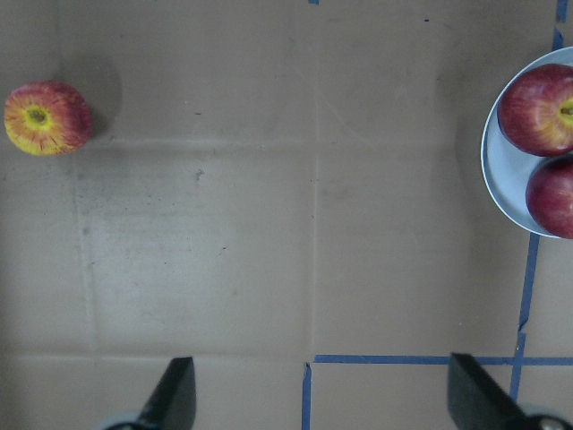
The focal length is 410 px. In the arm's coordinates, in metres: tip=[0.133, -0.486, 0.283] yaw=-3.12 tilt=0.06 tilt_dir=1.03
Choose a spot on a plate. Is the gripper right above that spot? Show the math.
Plate: at (508, 167)
Where the gripper would land: (308, 232)
Gap right in the picture ≈ 0.200 m
Gap up in the picture ≈ 0.065 m
Picture right, in the arm's axes = (cos(yaw), sin(yaw)) = (cos(-3.12), sin(-3.12)) = (-1.000, -0.022)
Picture up, in the arm's axes = (-sin(yaw), cos(yaw)) = (0.022, -1.000)
Move = gap right × picture right + gap up × picture up = 0.200 × (-1.000, -0.022) + 0.065 × (0.022, -1.000) = (-0.199, -0.069) m
Goal = tip + move = (0.133, -0.486) + (-0.199, -0.069) = (-0.066, -0.555) m
Length of the move = √((-0.199)² + (-0.069)²) = 0.211 m
Lined up (within 0.02 m)? 0.211 ≥ 0.02, so no
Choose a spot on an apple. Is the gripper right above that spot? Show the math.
Apple: at (47, 112)
Where the gripper would land: (308, 232)
Gap right in the picture ≈ -0.228 m
Gap up in the picture ≈ 0.123 m
Picture right, in the arm's axes = (cos(yaw), sin(yaw)) = (cos(-3.12), sin(-3.12)) = (-1.000, -0.022)
Picture up, in the arm's axes = (-sin(yaw), cos(yaw)) = (0.022, -1.000)
Move = gap right × picture right + gap up × picture up = -0.228 × (-1.000, -0.022) + 0.123 × (0.022, -1.000) = (0.231, -0.118) m
Goal = tip + move = (0.133, -0.486) + (0.231, -0.118) = (0.364, -0.604) m
Length of the move = √(0.231² + (-0.118)²) = 0.259 m
Lined up (within 0.02 m)? 0.259 ≥ 0.02, so no
